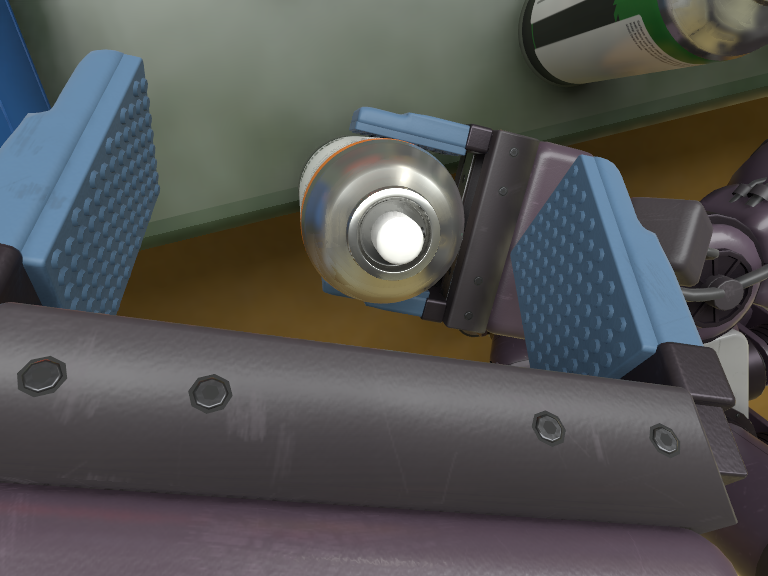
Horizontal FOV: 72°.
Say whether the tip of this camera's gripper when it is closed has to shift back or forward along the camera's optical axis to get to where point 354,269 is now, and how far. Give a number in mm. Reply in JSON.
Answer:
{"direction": "forward", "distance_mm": 62}

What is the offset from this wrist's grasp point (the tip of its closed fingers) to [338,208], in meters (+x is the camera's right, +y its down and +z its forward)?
(-0.010, 0.000, 0.056)

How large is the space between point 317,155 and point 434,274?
0.11 meters

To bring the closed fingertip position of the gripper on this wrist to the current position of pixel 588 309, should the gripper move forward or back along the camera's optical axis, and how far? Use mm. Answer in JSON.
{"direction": "back", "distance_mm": 19}

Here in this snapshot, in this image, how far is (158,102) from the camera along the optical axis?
0.29 metres

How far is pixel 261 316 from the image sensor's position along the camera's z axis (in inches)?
50.02

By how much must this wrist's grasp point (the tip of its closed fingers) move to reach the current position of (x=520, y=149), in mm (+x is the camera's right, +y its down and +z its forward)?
(67, -35, 111)

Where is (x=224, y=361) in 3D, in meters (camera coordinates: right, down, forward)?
(-0.019, 0.009, 0.064)

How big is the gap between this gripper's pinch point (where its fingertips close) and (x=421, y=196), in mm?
57

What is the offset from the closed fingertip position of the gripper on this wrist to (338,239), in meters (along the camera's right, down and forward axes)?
(-0.010, 0.011, 0.058)

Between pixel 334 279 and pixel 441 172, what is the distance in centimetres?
5.6

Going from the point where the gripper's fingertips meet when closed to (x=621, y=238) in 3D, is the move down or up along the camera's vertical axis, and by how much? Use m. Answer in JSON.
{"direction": "down", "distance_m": 0.018}

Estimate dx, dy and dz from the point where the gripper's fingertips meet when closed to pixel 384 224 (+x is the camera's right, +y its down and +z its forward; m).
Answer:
(0.006, 0.007, 0.044)

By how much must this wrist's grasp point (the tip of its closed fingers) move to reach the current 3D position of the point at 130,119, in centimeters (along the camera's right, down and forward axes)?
(-4.3, -0.4, -2.7)

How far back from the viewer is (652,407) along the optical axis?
76mm

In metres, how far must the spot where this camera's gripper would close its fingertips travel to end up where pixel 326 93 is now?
0.20

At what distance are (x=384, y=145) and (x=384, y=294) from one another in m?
0.05

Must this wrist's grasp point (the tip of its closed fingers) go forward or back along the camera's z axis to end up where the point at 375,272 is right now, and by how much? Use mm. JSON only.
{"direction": "forward", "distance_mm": 58}

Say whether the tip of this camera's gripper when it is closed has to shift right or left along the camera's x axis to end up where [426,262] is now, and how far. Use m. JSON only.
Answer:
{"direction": "right", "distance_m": 0.021}

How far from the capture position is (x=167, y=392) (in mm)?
60
